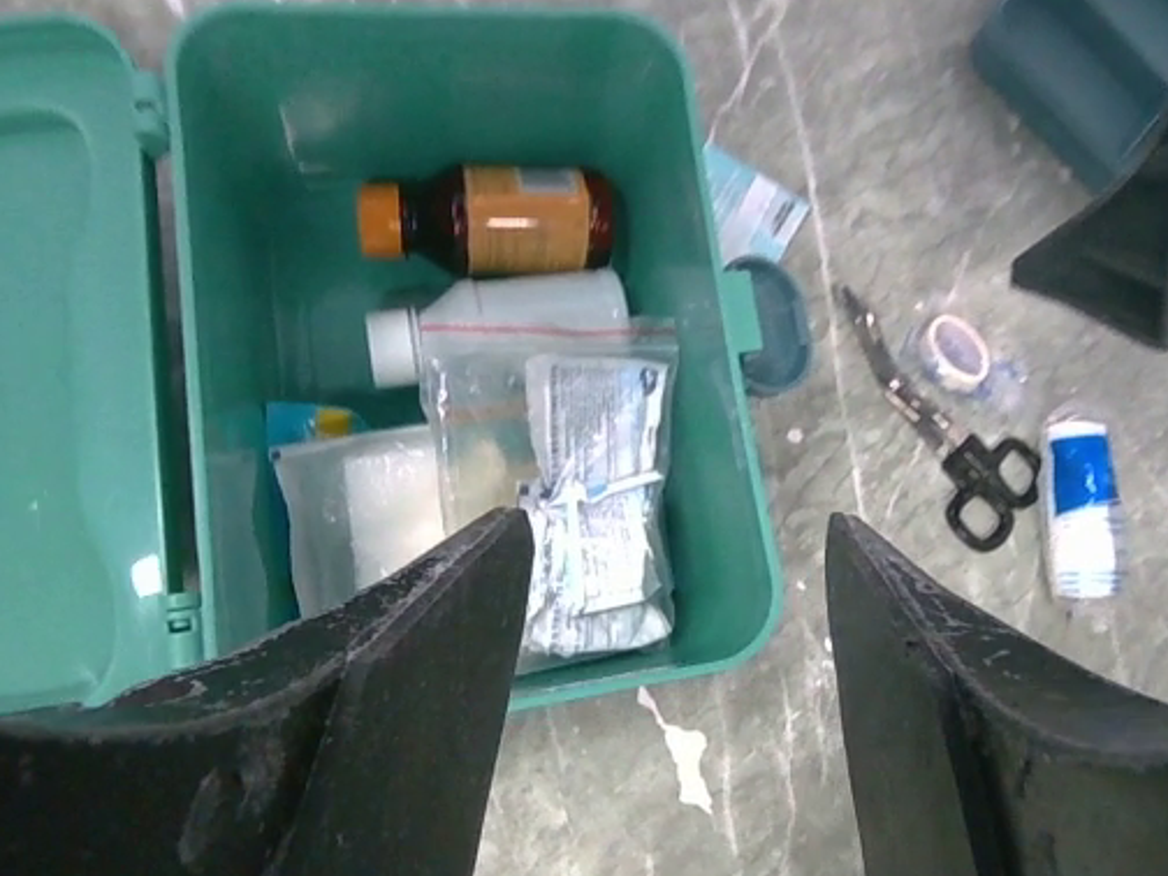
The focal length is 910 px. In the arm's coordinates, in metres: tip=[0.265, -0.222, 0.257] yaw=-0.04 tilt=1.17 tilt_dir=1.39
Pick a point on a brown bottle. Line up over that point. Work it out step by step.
Brown bottle: at (492, 219)
Spot straight below the gripper: (571, 610)
Gap right in the picture ≈ -0.035 m
Gap up in the picture ≈ 0.151 m
Picture right, in the arm's axes = (cos(yaw), sin(yaw)) = (cos(-0.04), sin(-0.04)) = (0.999, -0.040)
Picture up, in the arm's axes = (-sin(yaw), cos(yaw)) = (0.040, 0.999)
Move = gap right × picture right + gap up × picture up = -0.035 × (0.999, -0.040) + 0.151 × (0.040, 0.999) = (-0.029, 0.152) m
Goal = tip + move = (0.265, -0.222) + (-0.029, 0.152) = (0.236, -0.070) m
Distance to move = √((-0.029)² + 0.152²) = 0.155 m
Lined up before the move (within 0.02 m)? 0.155 ≥ 0.02, so no
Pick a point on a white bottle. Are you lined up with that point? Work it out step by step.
White bottle: at (506, 307)
Spot straight below the gripper: (571, 610)
Gap right in the picture ≈ -0.028 m
Gap up in the picture ≈ 0.116 m
Picture right, in the arm's axes = (cos(yaw), sin(yaw)) = (cos(-0.04), sin(-0.04)) = (0.999, -0.040)
Picture up, in the arm's axes = (-sin(yaw), cos(yaw)) = (0.040, 0.999)
Move = gap right × picture right + gap up × picture up = -0.028 × (0.999, -0.040) + 0.116 × (0.040, 0.999) = (-0.023, 0.117) m
Goal = tip + move = (0.265, -0.222) + (-0.023, 0.117) = (0.242, -0.105) m
Distance to move = √((-0.023)² + 0.117²) = 0.119 m
Lined up (within 0.02 m)? 0.119 ≥ 0.02, so no
